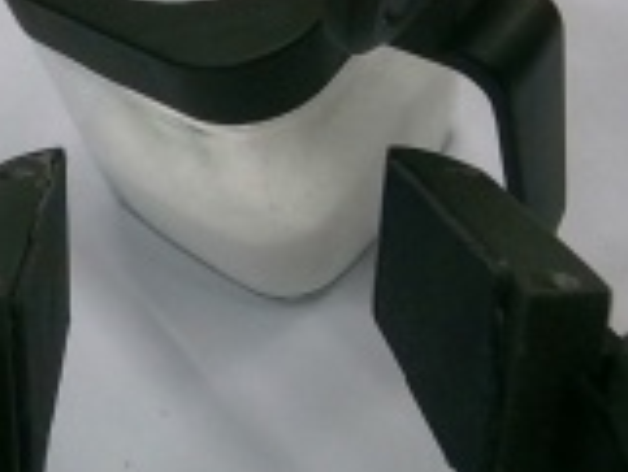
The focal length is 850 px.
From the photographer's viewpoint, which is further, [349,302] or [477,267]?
[349,302]

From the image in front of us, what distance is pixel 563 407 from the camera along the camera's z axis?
81mm

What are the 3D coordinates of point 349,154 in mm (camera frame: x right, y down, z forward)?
(6, -16, 164)

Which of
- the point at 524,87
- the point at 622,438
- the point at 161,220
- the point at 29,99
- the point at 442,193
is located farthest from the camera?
the point at 29,99

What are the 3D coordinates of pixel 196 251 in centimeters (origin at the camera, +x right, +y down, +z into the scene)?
(-2.7, 0.4, 19.5)

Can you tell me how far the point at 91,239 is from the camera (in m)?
0.21

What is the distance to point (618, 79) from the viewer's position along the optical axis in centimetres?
22.1

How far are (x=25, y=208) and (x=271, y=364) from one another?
0.11 metres

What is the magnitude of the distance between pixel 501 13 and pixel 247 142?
4.5 centimetres

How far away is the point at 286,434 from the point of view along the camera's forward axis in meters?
0.18

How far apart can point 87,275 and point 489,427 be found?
143 mm

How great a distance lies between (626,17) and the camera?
23.2cm

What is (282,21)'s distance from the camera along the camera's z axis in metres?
0.13

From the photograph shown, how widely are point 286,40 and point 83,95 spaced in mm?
53

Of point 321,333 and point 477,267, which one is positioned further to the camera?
point 321,333

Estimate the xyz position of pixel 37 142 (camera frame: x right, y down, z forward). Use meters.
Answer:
(-0.078, -0.026, 0.231)

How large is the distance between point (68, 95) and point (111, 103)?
2.0 cm

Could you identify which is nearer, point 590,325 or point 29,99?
point 590,325

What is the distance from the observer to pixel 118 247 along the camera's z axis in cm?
21.0

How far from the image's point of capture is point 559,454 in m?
0.08

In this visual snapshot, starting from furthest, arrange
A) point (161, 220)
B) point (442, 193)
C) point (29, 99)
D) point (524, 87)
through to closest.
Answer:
point (29, 99), point (161, 220), point (524, 87), point (442, 193)

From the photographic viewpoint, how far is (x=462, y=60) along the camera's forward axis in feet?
0.44
